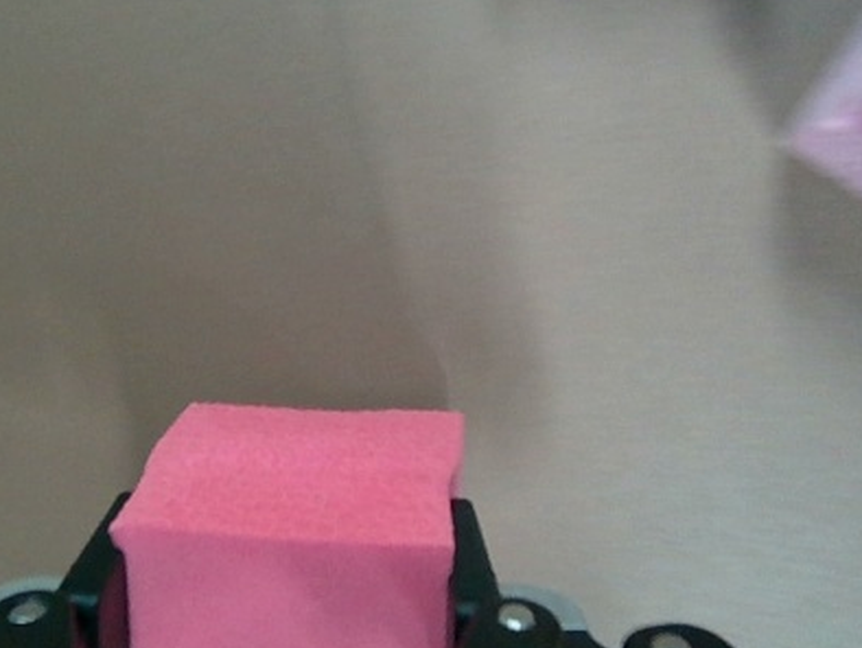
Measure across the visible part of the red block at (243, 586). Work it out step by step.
Physical size ≈ 4.9 cm
Edge pixels: (127, 582), (448, 594)
Size in pixels = √((448 − 127)² + (594 − 582)²) = 321 px
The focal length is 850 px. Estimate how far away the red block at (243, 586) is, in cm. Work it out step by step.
Depth = focal length × physical size / size in pixels = 850 × 4.9 / 321 = 13.0 cm
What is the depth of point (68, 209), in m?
0.207
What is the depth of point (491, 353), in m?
0.189
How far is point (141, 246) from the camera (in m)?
0.204
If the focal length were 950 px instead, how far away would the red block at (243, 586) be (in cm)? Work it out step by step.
Depth = focal length × physical size / size in pixels = 950 × 4.9 / 321 = 14.5 cm
